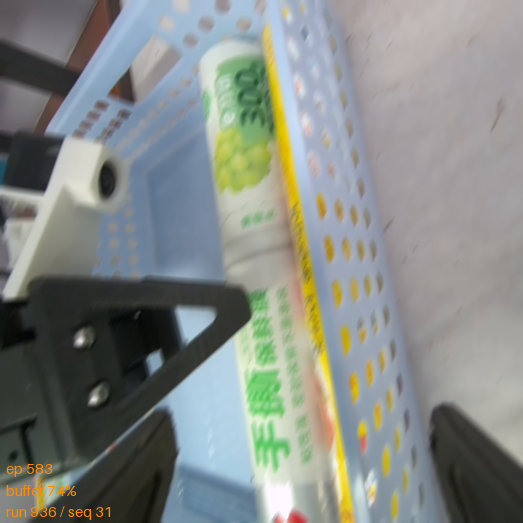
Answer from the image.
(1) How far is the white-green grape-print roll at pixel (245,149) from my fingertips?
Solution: Approximately 12.9 centimeters
